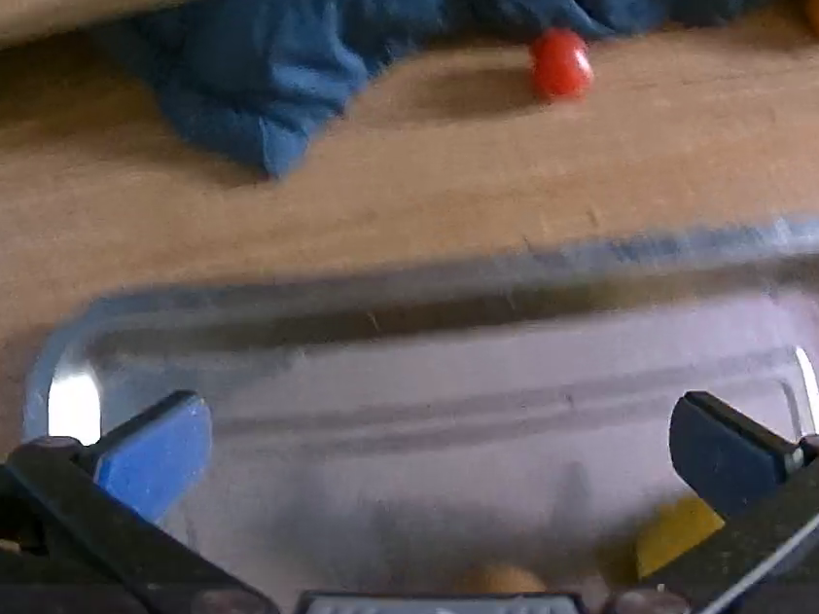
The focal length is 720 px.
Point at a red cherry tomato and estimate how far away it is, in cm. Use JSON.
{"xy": [560, 59], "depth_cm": 25.2}
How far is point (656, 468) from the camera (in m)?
0.210
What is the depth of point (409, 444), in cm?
21.4
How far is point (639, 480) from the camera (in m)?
0.208
